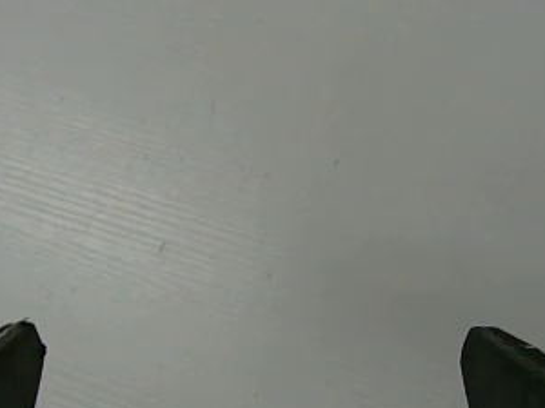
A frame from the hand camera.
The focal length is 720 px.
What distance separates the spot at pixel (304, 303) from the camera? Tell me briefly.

Around 34 centimetres.

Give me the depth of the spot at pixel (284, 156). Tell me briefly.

Roughly 37 centimetres.

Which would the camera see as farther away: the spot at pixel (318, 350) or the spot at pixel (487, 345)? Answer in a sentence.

The farther one is the spot at pixel (318, 350).

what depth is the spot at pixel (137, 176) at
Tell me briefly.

Estimated at 36 centimetres.

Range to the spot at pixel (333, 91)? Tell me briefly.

38 centimetres or so.

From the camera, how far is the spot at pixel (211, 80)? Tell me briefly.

About 38 centimetres from the camera.

